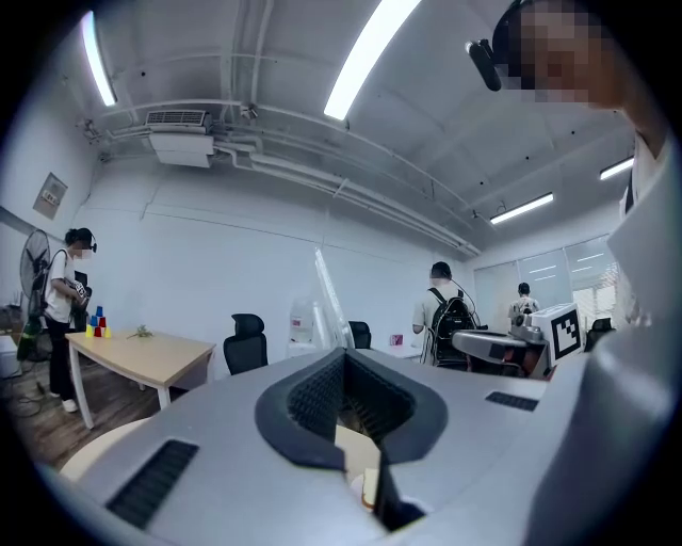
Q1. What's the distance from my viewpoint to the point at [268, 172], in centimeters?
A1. Looks like 164.3 centimeters.

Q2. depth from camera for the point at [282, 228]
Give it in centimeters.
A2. Maybe 198.9 centimeters.

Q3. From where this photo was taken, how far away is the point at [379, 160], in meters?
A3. Somewhere near 2.322 meters.

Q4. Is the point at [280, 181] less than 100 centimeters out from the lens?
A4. No.

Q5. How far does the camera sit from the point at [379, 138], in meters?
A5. I'd say 2.029 meters.

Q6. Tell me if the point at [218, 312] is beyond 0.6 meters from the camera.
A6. Yes.

